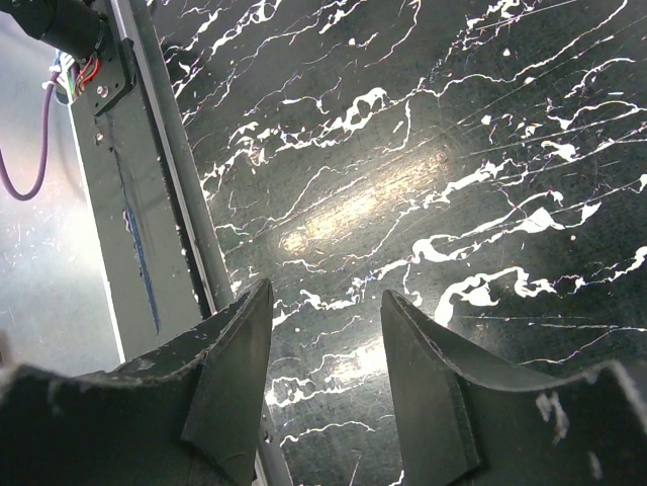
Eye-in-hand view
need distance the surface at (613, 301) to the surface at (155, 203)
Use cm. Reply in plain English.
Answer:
The Euclidean distance from the surface at (613, 301) to the surface at (155, 203) measures 41.4 cm.
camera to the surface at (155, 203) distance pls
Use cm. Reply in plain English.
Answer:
The camera sees the surface at (155, 203) at a depth of 42.6 cm.
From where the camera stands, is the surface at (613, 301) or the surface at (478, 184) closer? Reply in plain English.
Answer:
Of the surface at (613, 301) and the surface at (478, 184), the lower depth value goes to the surface at (613, 301).
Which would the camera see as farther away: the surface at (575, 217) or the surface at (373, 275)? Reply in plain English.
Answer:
Of the surface at (575, 217) and the surface at (373, 275), the one sitting further away is the surface at (373, 275).
